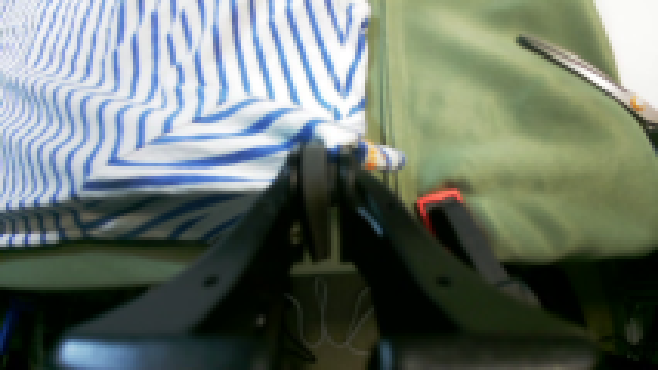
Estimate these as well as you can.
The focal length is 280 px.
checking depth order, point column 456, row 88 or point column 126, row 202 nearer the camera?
point column 126, row 202
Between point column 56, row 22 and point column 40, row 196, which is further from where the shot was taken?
point column 56, row 22
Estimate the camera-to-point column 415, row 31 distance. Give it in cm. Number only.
23.4
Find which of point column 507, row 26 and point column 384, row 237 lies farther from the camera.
point column 507, row 26
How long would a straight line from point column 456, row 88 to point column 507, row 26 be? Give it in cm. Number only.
7.3
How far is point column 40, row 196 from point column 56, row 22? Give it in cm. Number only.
21.9
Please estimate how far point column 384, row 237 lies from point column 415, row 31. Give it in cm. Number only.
22.1
